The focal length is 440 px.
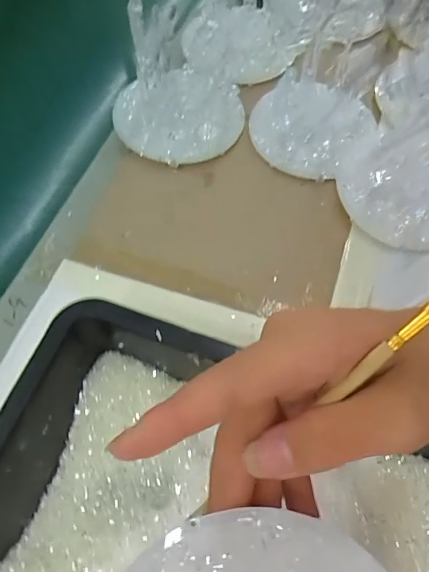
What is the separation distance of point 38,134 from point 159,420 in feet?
4.869

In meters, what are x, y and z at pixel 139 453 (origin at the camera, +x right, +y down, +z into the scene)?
(-0.025, 0.057, 0.151)

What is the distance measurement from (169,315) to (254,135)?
8.07 inches

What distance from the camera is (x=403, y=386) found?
0.164 metres

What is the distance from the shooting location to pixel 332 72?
417 mm

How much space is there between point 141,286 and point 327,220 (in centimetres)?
17.8

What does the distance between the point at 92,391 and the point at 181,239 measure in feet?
0.549

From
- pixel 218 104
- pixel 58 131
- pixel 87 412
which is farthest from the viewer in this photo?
pixel 58 131

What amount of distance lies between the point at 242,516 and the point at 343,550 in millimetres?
41

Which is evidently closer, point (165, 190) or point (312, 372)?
point (312, 372)

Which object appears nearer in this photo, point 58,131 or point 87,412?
point 87,412

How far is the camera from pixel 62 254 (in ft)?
1.275

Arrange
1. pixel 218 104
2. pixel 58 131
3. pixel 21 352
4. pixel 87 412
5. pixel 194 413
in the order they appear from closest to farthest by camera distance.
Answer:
1. pixel 194 413
2. pixel 87 412
3. pixel 21 352
4. pixel 218 104
5. pixel 58 131

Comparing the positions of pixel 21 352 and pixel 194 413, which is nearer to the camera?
pixel 194 413

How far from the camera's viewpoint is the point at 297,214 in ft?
1.343

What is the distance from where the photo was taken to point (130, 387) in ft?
0.972

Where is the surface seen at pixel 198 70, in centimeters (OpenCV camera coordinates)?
(-1.5, -22.5, 46.9)

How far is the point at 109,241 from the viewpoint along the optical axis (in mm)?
398

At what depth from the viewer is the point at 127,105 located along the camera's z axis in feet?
1.498

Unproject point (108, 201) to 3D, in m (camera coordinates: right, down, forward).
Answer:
(-0.097, -0.078, 0.418)

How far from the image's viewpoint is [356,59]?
1.304 ft

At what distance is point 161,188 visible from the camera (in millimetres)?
428

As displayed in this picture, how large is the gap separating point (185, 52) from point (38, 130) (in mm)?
1091
